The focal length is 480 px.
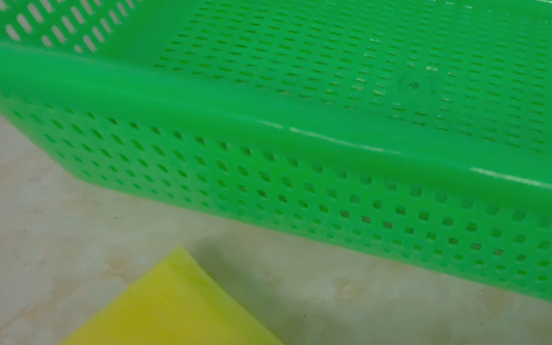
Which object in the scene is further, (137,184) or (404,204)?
(137,184)

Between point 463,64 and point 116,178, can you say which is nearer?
point 116,178

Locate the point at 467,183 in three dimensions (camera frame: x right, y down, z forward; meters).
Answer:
(0.043, 0.002, 0.101)

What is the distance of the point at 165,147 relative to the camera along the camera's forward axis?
157 millimetres

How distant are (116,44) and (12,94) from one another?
0.430 feet

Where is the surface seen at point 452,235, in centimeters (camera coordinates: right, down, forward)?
(5.6, 1.9, 14.3)

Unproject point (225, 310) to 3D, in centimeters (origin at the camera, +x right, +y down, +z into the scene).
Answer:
(-1.5, 4.4, 16.9)

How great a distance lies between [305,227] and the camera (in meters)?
0.18

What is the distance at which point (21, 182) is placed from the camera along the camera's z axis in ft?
0.76

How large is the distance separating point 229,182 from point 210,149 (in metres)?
0.02

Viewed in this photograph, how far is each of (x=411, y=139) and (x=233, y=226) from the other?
0.371 ft

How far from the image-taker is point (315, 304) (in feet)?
0.59

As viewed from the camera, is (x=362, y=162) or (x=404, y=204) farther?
(x=404, y=204)

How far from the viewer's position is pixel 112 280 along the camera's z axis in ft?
0.65

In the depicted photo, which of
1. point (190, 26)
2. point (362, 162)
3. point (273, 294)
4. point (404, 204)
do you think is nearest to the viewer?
point (362, 162)

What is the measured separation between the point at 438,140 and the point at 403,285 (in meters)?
0.09

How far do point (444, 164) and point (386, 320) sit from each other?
0.09 metres

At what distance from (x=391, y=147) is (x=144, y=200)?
13.8 centimetres

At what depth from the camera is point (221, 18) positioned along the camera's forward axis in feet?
0.94

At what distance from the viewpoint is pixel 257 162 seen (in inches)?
5.71

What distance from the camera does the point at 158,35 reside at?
280mm

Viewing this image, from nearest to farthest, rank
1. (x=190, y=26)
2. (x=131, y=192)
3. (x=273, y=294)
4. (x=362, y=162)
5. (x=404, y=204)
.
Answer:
(x=362, y=162), (x=404, y=204), (x=273, y=294), (x=131, y=192), (x=190, y=26)

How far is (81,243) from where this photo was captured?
0.687ft
